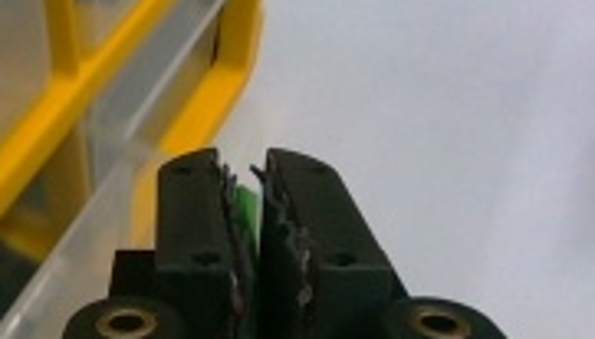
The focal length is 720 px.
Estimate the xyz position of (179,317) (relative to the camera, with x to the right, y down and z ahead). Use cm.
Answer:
(-1.3, 1.6, 7.4)

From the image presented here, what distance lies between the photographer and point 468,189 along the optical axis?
34.5cm

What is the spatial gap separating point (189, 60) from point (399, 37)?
146 mm

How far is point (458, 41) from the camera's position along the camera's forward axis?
41.0 centimetres

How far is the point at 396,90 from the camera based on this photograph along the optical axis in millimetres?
378

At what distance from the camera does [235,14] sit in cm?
31.3

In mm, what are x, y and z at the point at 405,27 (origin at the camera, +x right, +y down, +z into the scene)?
(57, -77, 410)

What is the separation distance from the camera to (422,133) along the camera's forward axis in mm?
362

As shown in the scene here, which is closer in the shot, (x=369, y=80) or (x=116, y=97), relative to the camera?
(x=116, y=97)

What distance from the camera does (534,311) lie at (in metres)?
0.31

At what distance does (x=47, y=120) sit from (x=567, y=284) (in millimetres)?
236

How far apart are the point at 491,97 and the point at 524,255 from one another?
94 mm

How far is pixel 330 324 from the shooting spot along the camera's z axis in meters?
0.08

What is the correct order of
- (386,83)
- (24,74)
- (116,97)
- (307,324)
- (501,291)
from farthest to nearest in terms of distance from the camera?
(386,83) > (501,291) > (116,97) > (24,74) > (307,324)

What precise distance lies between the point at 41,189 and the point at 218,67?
0.12 metres

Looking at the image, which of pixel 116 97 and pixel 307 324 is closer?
pixel 307 324

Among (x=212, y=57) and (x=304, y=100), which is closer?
(x=212, y=57)

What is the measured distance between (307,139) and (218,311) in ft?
0.88

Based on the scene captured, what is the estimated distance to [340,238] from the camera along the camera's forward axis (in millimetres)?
88

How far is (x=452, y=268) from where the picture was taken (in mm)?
316

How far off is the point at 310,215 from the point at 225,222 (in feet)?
0.04

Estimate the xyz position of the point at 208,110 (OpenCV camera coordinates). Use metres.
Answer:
(-0.040, -0.026, 0.315)

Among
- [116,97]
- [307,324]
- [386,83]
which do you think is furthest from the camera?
[386,83]
